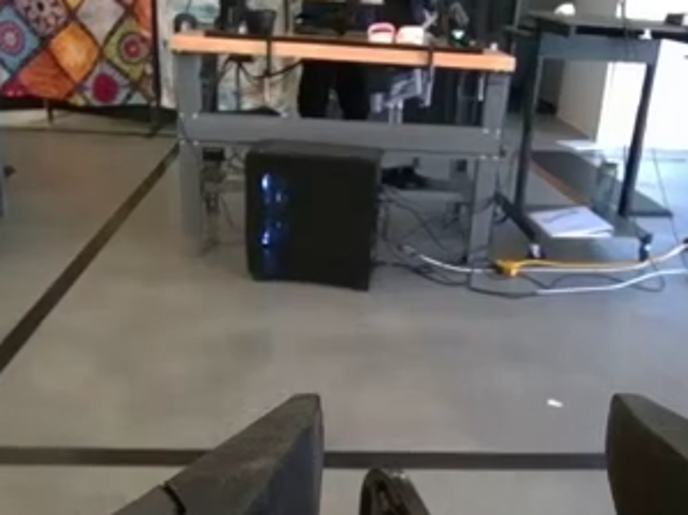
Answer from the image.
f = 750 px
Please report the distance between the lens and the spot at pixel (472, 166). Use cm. 306.3 cm
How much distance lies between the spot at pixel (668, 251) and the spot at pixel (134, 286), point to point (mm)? 2323 mm
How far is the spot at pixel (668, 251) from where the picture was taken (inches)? 131.0 in
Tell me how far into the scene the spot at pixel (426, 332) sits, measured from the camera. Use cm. 256.4 cm
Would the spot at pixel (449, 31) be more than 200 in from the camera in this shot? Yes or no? no
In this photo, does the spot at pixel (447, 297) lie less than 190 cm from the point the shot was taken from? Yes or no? no
